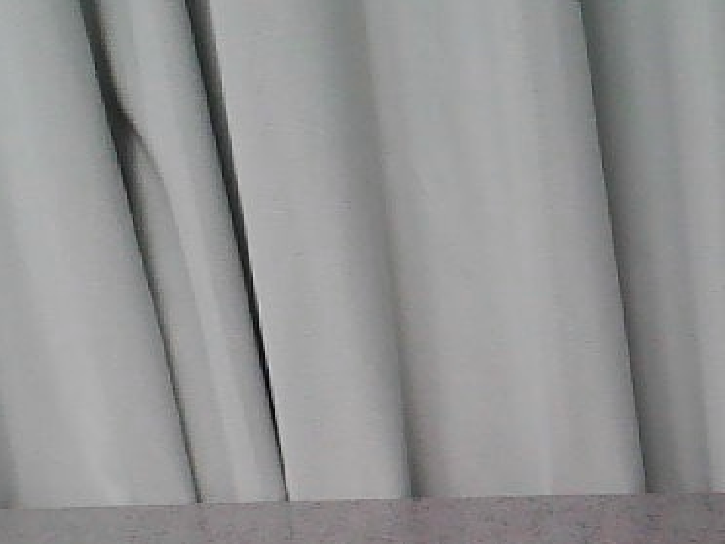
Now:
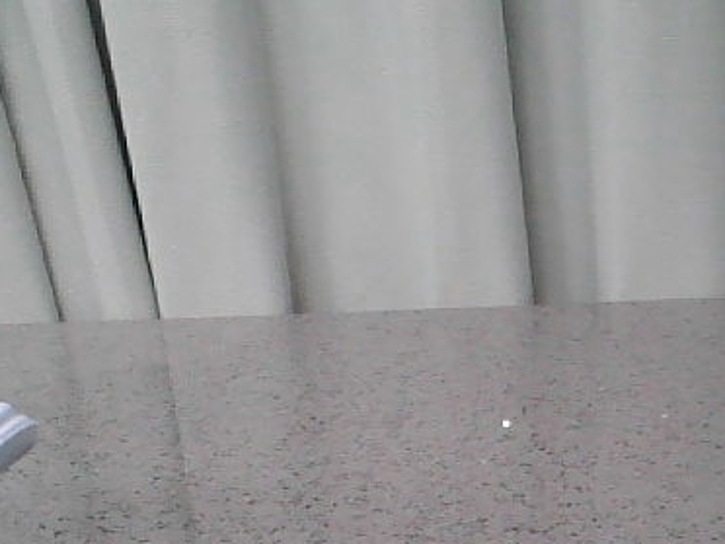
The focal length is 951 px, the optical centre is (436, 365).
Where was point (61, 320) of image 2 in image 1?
[198, 500]
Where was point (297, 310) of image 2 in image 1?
[415, 494]
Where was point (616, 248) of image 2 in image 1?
out of view
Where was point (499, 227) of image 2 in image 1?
[611, 419]
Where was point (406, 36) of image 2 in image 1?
[520, 246]
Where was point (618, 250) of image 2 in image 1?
out of view
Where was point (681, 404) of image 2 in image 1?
out of view
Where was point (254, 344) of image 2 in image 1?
[378, 535]
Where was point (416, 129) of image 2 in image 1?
[529, 329]
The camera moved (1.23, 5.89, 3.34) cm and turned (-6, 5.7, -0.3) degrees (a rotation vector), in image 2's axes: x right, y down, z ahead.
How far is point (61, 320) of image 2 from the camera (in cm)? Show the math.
Same point in image 1: (198, 500)
Lens distortion: small
With the camera's turn undone = (198, 500) rotated by (6, -5.7, 0.3) degrees = (97, 400)
Shift in y = 400 - 320 = 80 px
Pixels from centre = 400 - 365 = 35 px
Depth = (focal length × move down - pixels from centre × move ahead) / shift = (951 × 5.89 - 35 × 3.34) / 80 = (5601.39 - 116.9) / 80 = 5484.49 / 80 = 68.6 cm
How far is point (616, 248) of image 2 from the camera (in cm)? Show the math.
Same point in image 1: out of view, so can't triangulate
Depth ≈ 61.6 cm
